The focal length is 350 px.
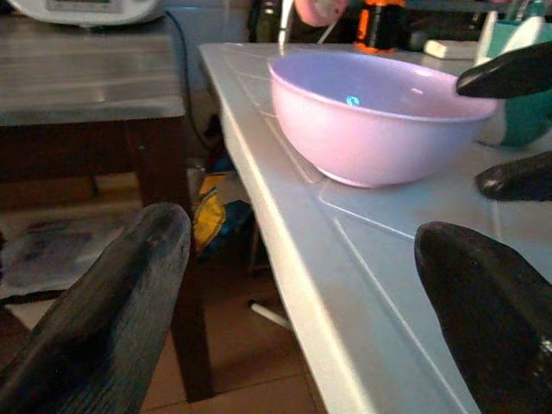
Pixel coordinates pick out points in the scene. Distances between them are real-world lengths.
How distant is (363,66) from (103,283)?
0.898 ft

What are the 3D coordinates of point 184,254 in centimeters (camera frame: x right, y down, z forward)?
(-2.6, 1.3, 9.4)

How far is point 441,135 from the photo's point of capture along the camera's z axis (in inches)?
7.12

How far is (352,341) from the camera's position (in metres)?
0.136

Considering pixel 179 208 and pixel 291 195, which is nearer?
pixel 179 208

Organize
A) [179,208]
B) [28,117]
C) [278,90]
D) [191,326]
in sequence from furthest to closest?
[191,326] → [28,117] → [278,90] → [179,208]

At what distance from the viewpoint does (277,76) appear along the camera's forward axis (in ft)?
0.698

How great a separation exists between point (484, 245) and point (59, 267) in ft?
2.851

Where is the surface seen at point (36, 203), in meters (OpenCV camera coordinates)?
(-0.621, -0.004, 0.880)

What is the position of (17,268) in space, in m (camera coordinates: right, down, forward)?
(-0.568, 0.139, 0.746)

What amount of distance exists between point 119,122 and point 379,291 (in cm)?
32.2

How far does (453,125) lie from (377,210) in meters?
0.062

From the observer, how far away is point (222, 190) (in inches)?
30.77

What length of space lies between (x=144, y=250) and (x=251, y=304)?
0.968 meters

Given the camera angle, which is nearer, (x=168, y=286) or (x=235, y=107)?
(x=168, y=286)

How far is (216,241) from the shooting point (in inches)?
32.04

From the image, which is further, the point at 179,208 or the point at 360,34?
the point at 360,34

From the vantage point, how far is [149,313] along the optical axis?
7.1 centimetres

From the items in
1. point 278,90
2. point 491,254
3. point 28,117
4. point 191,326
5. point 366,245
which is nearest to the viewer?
point 491,254

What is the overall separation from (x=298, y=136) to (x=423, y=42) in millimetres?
572

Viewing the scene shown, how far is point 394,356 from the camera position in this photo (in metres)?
0.129

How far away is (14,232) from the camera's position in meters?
0.868

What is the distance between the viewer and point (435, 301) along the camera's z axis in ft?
0.290
